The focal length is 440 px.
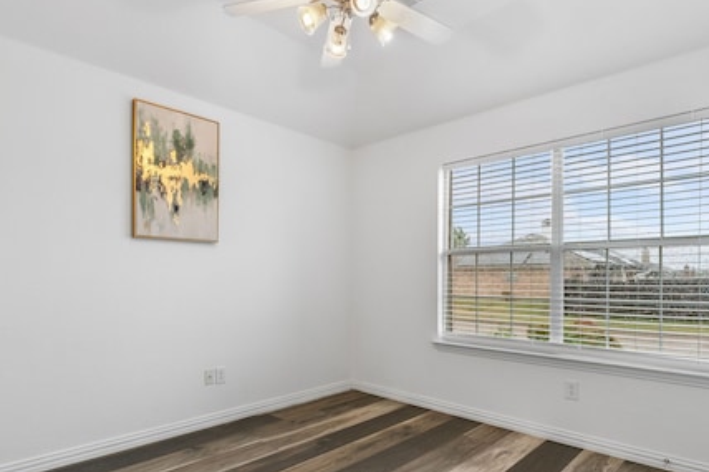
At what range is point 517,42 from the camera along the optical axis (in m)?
2.96

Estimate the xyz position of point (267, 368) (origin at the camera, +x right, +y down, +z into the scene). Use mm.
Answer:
(-738, 1132, 3621)

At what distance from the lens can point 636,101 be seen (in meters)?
2.88

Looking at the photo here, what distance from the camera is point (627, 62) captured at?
2.86 metres

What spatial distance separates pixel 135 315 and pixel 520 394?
2.78 meters

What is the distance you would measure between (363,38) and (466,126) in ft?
3.51

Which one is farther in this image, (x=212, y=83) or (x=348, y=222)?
(x=348, y=222)

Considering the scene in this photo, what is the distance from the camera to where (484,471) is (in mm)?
2480

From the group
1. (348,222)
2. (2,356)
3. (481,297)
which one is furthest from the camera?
(348,222)

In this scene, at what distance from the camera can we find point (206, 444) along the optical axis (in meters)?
2.81

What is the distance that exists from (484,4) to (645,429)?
2733 millimetres

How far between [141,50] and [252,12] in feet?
3.24

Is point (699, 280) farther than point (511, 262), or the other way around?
point (511, 262)

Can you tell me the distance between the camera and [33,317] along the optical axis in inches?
97.1

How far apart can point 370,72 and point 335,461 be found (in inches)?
114

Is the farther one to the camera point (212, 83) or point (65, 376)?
point (212, 83)

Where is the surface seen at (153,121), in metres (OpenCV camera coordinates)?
(-1.36, -0.76, 3.05)

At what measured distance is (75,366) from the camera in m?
2.59

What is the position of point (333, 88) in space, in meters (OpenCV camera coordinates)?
(-0.18, -1.19, 3.78)

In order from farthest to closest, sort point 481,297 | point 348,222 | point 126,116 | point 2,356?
point 348,222
point 481,297
point 126,116
point 2,356

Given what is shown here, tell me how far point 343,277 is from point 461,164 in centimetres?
152

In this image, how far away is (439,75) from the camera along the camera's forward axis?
3.40 metres

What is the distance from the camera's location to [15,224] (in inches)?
96.4
